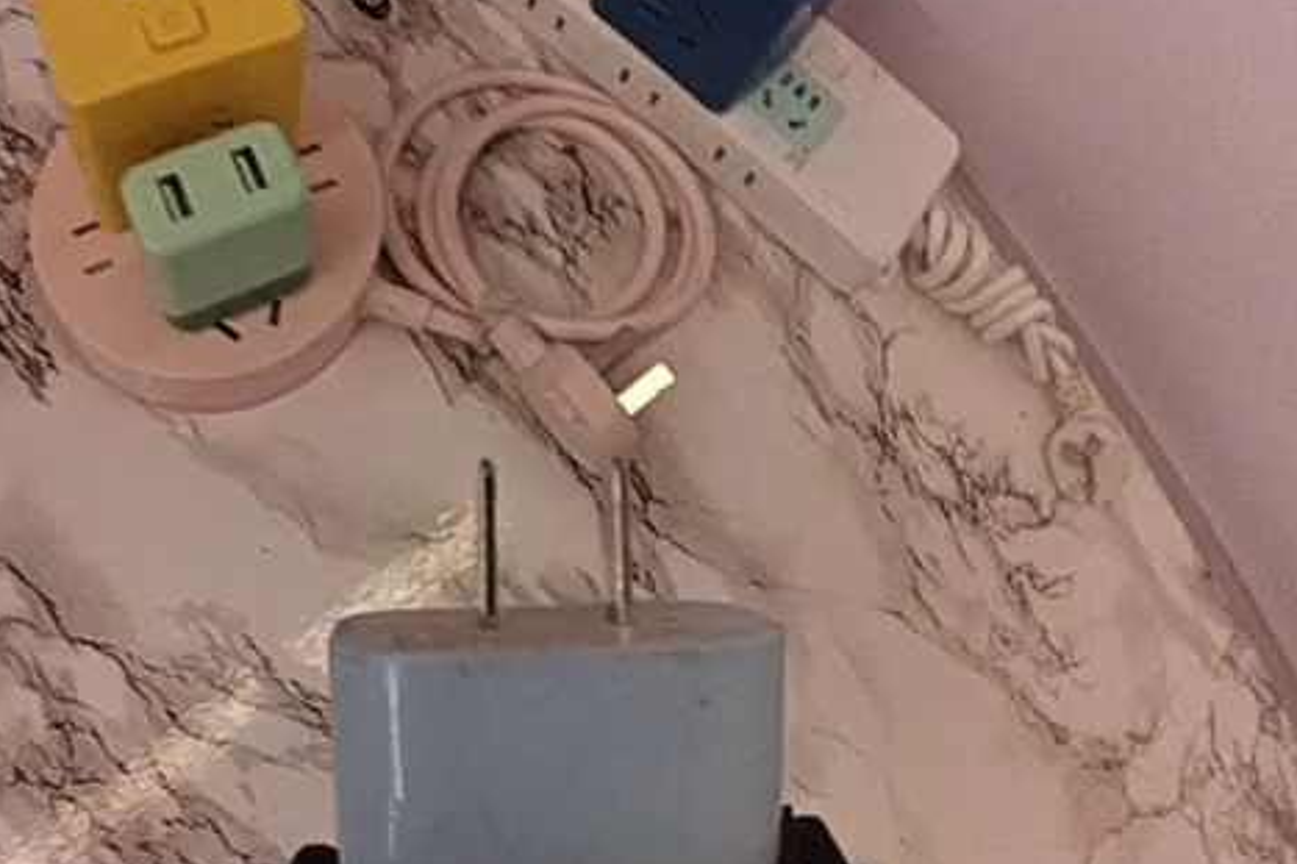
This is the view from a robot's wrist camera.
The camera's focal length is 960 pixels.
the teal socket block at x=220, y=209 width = 3.8 centimeters.
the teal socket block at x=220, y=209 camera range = 20.1 centimeters.
